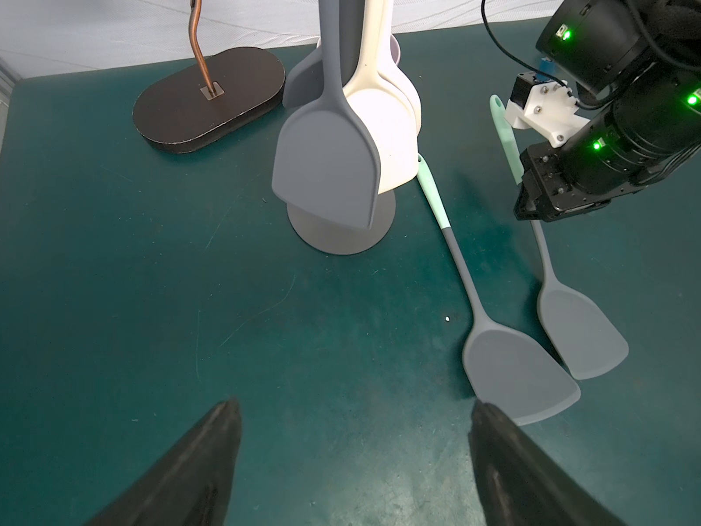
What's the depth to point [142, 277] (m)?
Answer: 0.336 metres
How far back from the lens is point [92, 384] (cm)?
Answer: 29.8 centimetres
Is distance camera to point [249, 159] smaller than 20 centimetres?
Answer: No
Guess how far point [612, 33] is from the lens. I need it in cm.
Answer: 18.7 centimetres
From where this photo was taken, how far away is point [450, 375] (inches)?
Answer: 12.2 inches
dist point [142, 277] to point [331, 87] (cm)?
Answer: 29.1 centimetres
